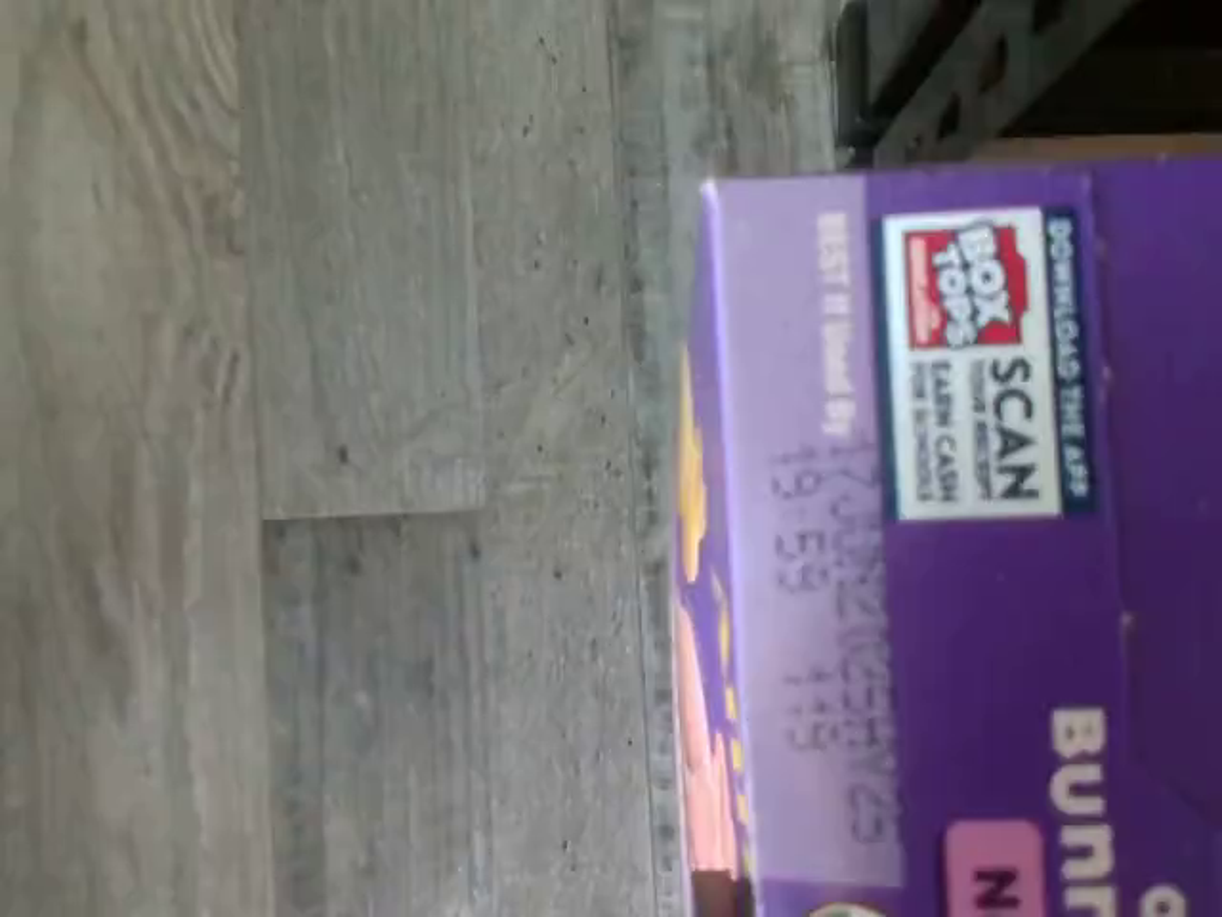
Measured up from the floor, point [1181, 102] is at 0.119 m.
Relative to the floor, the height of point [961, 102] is 0.140 m.
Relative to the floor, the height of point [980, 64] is 0.156 m.
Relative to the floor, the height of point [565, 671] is 0.000 m.
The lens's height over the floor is 0.441 m.
